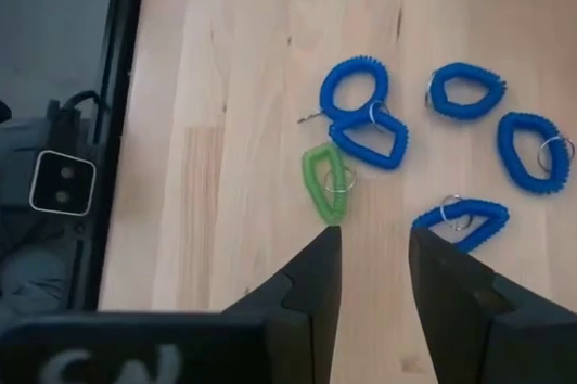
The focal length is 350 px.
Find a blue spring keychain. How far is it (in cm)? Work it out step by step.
Location: (526, 122)
Opposite edges: (497, 144), (570, 163)
Span in the image = √((570 - 497)² + (163 - 144)²) = 75 px
Physical span ≈ 4.9 cm
Depth = focal length × physical span / span in the image = 350 × 4.9 / 75 = 22.9 cm
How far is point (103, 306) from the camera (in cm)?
27.4
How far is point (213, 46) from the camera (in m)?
0.306
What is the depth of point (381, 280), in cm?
24.6
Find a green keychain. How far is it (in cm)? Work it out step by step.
Location: (325, 153)
Opposite edges: (313, 149), (345, 214)
Span in the image = √((345 - 313)² + (214 - 149)²) = 72 px
Physical span ≈ 5.5 cm
Depth = focal length × physical span / span in the image = 350 × 5.5 / 72 = 26.7 cm
